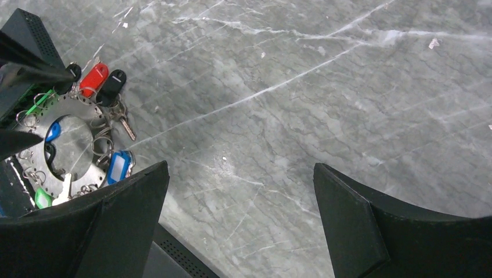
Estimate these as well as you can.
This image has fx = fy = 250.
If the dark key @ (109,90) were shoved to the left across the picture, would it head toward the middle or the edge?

The edge.

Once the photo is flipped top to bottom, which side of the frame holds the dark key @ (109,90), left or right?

Left.

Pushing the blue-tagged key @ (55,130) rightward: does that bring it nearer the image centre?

Yes.

